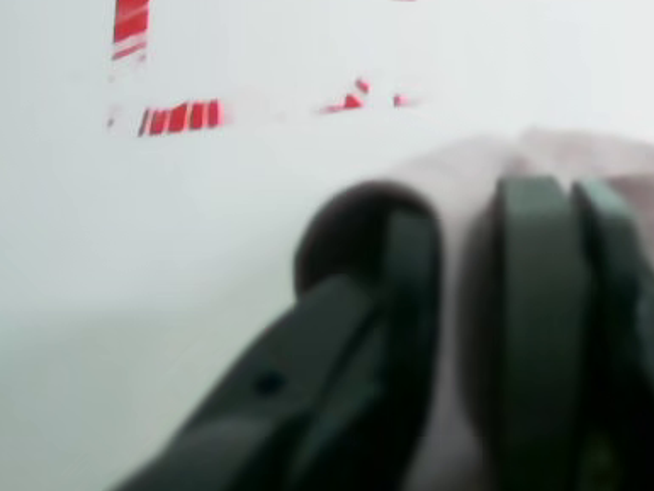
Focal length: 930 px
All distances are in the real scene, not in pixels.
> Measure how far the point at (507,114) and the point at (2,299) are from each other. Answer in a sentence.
It's about 12.7 centimeters.
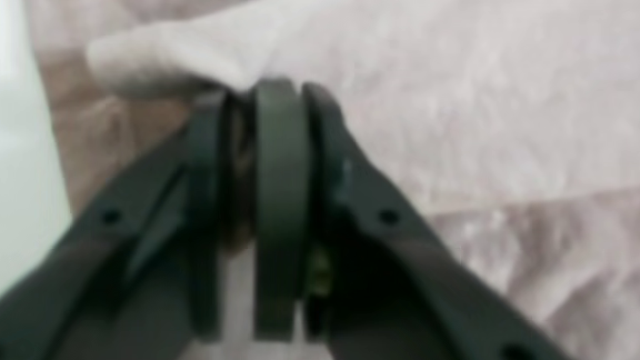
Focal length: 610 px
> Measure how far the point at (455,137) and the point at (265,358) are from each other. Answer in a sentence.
It's about 6.1 centimeters.
